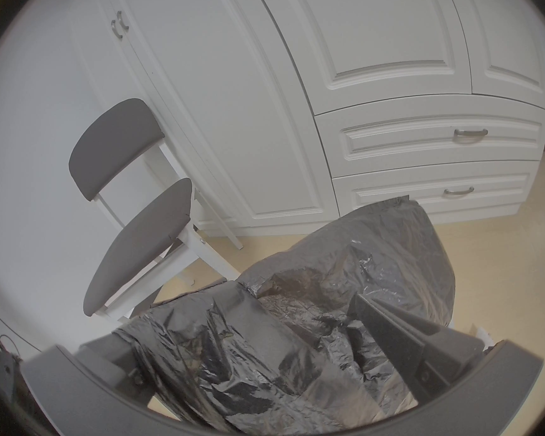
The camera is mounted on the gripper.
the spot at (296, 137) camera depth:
0.394 metres
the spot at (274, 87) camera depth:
0.312 metres
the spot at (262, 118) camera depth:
0.380 metres
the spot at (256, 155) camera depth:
0.471 metres
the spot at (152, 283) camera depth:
0.276 metres
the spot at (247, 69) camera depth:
0.293 metres
